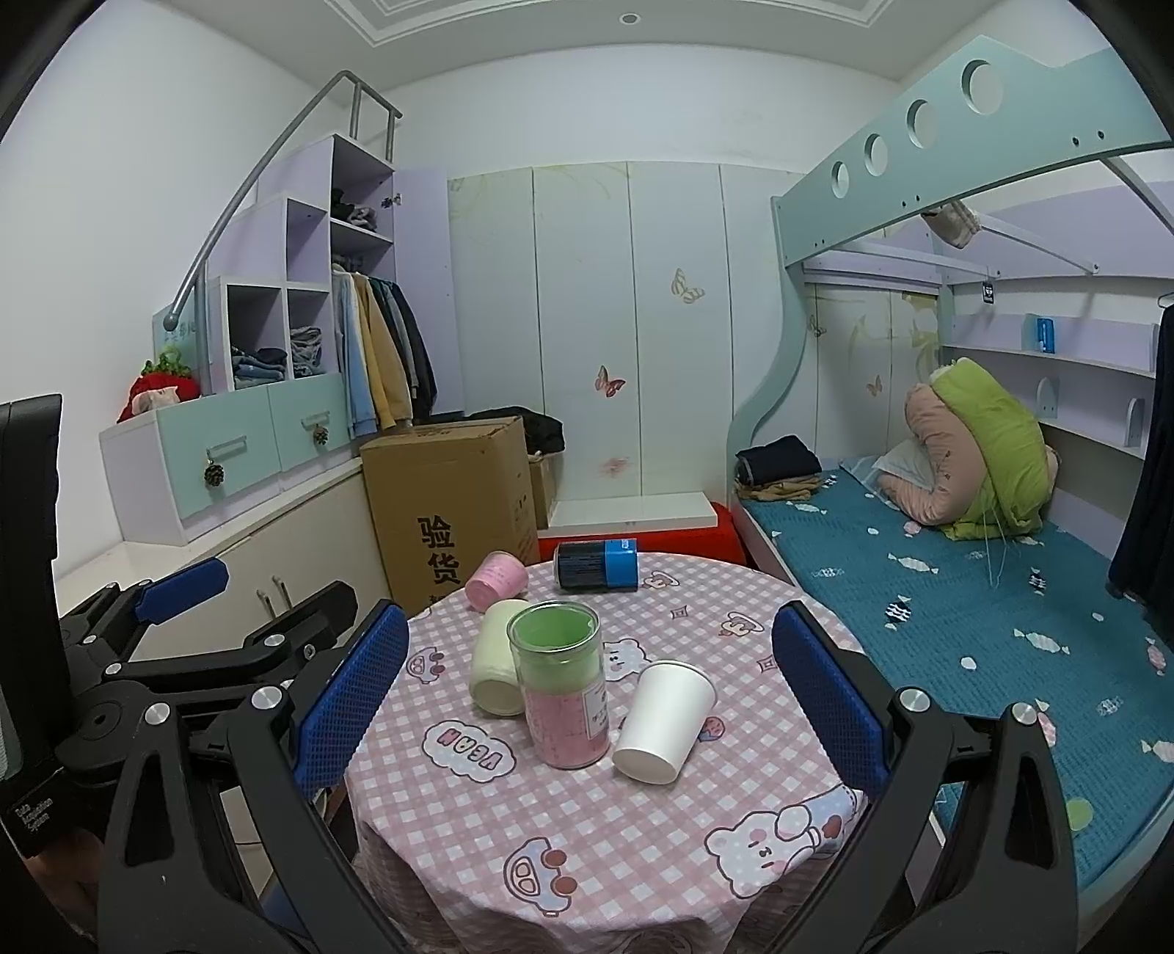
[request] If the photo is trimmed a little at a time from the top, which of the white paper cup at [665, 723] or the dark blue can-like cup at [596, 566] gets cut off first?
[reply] the dark blue can-like cup
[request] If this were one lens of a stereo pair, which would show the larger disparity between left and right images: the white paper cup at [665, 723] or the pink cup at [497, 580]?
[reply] the white paper cup
